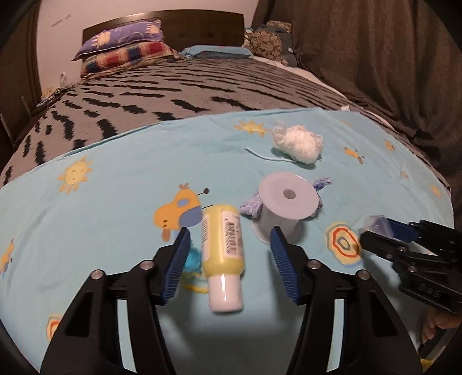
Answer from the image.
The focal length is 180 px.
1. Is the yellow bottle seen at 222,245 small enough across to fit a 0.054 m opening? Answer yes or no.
yes
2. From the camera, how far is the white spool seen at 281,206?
About 12.3 cm.
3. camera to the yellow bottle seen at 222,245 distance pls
The depth is 11.6 cm.
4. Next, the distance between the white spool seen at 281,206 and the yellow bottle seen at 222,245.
roughly 4.9 cm
